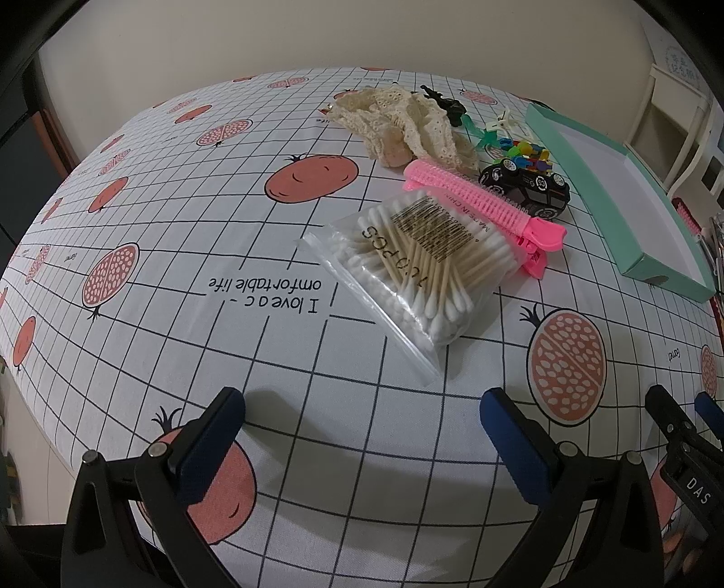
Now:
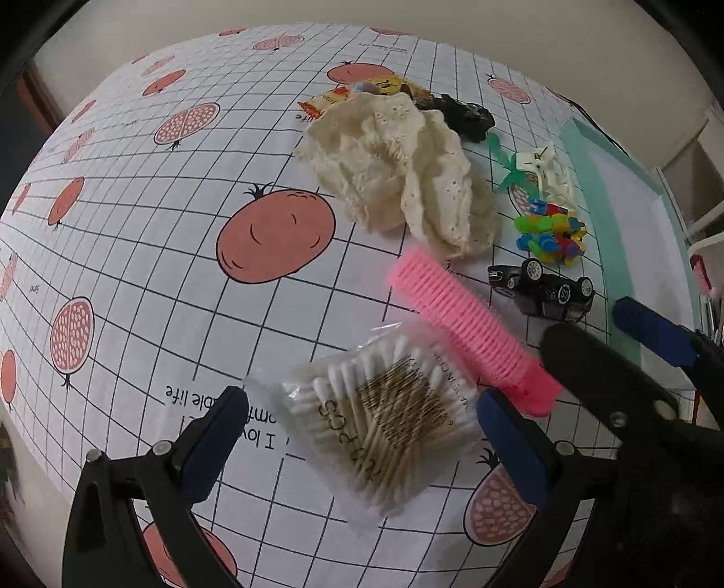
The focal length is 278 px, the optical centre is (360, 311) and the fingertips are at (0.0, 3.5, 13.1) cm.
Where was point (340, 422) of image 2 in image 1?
[382, 242]
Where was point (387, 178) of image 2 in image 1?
[393, 125]
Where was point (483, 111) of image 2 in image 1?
[455, 102]
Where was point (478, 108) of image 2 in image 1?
[451, 100]
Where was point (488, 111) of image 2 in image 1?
[459, 102]
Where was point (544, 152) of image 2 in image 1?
[504, 115]
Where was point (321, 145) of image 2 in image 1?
[345, 109]
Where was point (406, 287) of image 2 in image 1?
[418, 176]
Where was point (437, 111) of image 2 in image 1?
[420, 93]
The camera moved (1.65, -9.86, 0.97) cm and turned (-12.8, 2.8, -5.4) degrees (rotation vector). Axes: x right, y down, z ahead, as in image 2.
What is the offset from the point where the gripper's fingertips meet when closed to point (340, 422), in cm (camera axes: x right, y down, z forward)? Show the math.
In image 1: (382, 242)
Lens distortion: small
Without the rotation = (382, 242) rotated by (12.8, -2.8, 5.4) degrees = (380, 173)
Shift in y = 173 - 422 = -249 px
Pixels from centre = 173 - 311 = -138 px
Depth = (focal length * move down - pixels from centre * move ahead) / shift = (278 * (-9.86) - (-138) * 0.97) / (-249) = (-2741.08 - (-133.86)) / (-249) = -2607.22 / (-249) = 10.5 cm
Right of the camera: about -0.8 cm
Down from the camera: about 4.4 cm
From the fingertips = (right, down, depth) - fingertips = (-0.8, 4.4, 10.5) - (0.0, 3.5, 13.1) = (-0.8, 0.9, -2.6) cm
Would the fingertips close on that exact spot? maybe
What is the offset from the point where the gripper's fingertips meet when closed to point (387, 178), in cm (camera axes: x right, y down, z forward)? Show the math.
In image 1: (393, 125)
Lens distortion: too large to triangulate
Estimated depth: about 12.1 cm
Right of the camera: about 1.3 cm
Down from the camera: about -6.3 cm
From the fingertips = (right, down, depth) - fingertips = (1.3, -6.3, 12.1) - (0.0, 3.5, 13.1) = (1.3, -9.8, -1.0) cm
Would the fingertips close on that exact spot? no
